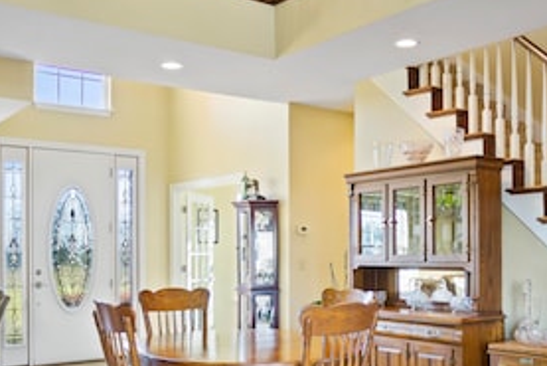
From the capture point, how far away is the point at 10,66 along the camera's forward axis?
5427 mm

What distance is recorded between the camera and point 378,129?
583 centimetres

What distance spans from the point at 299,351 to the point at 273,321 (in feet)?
10.4

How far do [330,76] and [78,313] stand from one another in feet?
14.8

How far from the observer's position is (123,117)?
8710mm

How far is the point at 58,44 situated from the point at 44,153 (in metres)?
3.56

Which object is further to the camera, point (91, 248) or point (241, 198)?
point (91, 248)

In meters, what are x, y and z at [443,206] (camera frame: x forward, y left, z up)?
(4.71, -1.22, -0.17)

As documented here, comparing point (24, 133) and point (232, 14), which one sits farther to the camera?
point (24, 133)

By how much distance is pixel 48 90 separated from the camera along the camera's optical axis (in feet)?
27.4

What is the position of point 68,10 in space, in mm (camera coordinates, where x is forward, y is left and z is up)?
(4337, 1210, 1003)

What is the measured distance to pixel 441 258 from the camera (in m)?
4.68

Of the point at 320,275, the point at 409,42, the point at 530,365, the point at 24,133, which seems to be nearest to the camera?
the point at 530,365

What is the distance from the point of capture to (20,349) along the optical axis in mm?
7677

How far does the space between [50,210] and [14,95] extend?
115 inches

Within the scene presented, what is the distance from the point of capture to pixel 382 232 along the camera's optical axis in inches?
206

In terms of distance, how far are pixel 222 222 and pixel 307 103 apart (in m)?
2.27

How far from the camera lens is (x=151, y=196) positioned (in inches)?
343

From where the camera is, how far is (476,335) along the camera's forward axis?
13.9 feet

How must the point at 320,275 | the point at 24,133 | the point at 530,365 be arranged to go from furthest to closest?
1. the point at 24,133
2. the point at 320,275
3. the point at 530,365

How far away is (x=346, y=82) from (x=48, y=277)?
4401mm

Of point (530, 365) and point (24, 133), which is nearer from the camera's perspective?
point (530, 365)

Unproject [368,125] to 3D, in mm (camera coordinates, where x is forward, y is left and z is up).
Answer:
(5930, -845, 488)
